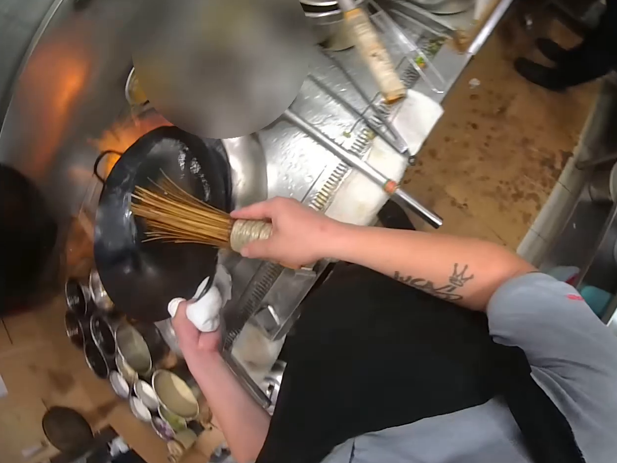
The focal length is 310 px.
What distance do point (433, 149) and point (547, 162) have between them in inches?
23.45

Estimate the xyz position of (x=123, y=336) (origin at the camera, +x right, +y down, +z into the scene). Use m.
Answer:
(-0.597, 0.341, 0.801)

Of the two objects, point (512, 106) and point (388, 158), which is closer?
point (388, 158)

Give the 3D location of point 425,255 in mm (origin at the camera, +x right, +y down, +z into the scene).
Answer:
(128, 28, 320)

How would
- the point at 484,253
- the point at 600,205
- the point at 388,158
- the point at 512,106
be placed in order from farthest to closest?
the point at 512,106, the point at 600,205, the point at 388,158, the point at 484,253

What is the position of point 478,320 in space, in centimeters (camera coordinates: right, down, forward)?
(18.4, 10.2, 28.8)

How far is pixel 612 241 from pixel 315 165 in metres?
1.062

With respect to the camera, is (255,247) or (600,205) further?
(600,205)

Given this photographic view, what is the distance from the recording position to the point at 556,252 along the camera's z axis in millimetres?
987

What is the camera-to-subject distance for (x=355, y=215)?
0.659 metres

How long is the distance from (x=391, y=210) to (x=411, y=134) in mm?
731

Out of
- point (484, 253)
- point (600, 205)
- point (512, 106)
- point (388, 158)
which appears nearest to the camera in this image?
point (484, 253)

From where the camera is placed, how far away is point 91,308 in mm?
804

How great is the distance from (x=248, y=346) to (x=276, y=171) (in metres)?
0.451

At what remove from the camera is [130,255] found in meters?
0.654

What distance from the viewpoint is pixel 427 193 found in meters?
1.259

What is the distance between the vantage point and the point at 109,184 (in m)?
0.671

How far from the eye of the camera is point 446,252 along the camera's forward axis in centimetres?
31.0

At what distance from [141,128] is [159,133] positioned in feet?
0.184

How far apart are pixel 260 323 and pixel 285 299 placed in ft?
0.273

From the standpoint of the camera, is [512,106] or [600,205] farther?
[512,106]

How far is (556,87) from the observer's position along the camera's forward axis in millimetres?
998

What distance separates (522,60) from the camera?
1.024m
